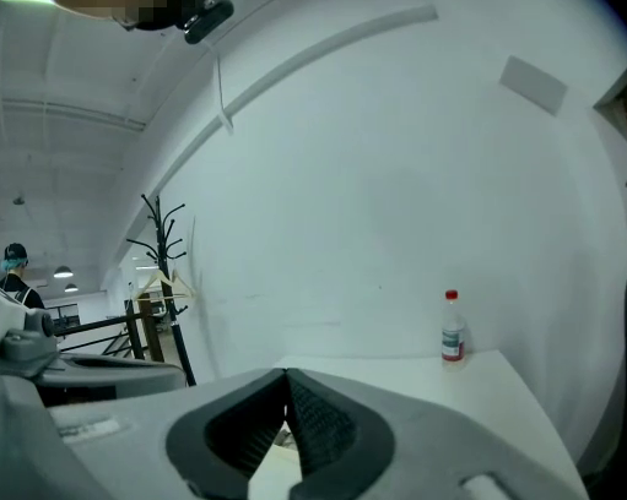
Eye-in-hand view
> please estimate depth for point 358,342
Roughly 24.7 inches.
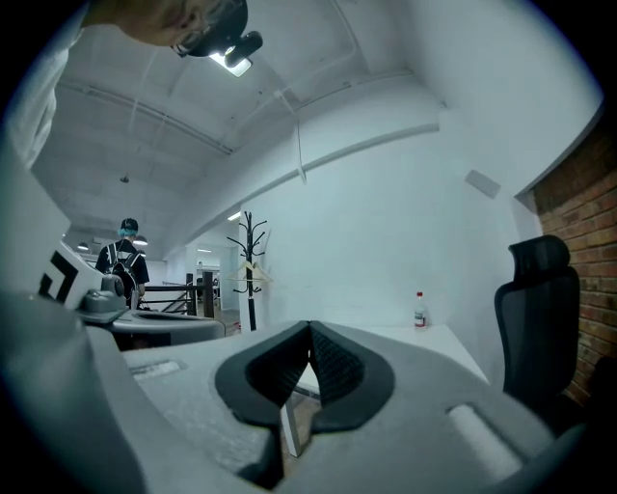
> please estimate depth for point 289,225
Roughly 54.7 inches.
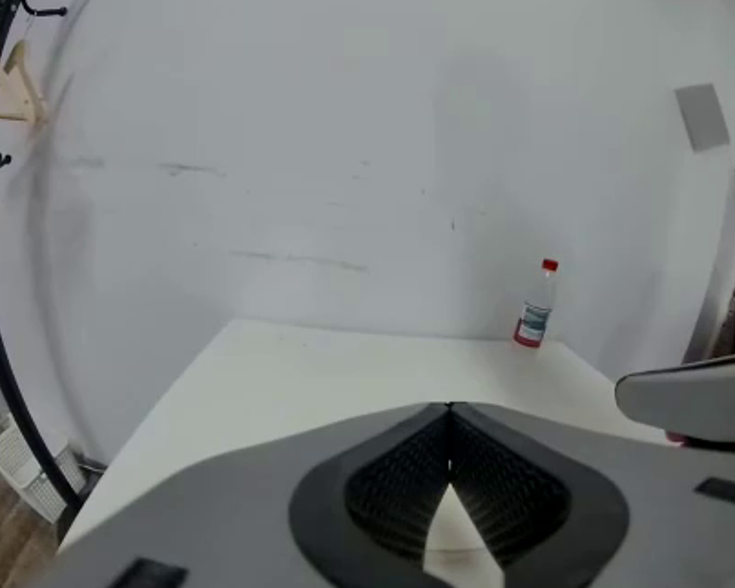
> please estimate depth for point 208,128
Roughly 19.4 inches.
